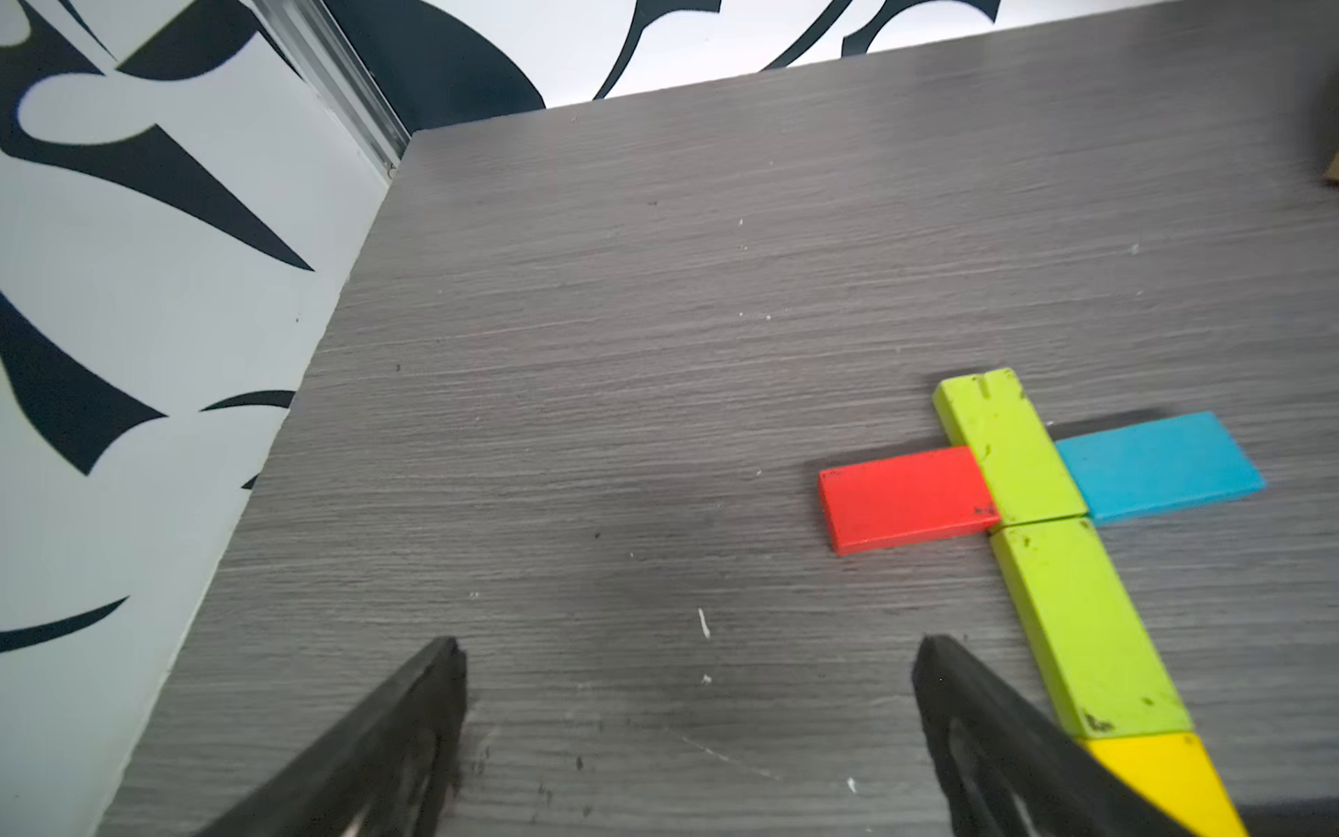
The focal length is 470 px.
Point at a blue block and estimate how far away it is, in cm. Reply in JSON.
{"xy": [1174, 463], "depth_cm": 17.5}
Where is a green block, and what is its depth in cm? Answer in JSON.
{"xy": [1104, 675], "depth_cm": 14.9}
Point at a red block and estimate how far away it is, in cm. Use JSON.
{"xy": [913, 498], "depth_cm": 18.3}
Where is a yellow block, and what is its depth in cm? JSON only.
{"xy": [1164, 765], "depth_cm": 13.8}
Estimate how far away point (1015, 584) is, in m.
0.17
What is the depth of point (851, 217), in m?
0.28
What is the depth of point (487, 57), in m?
0.39
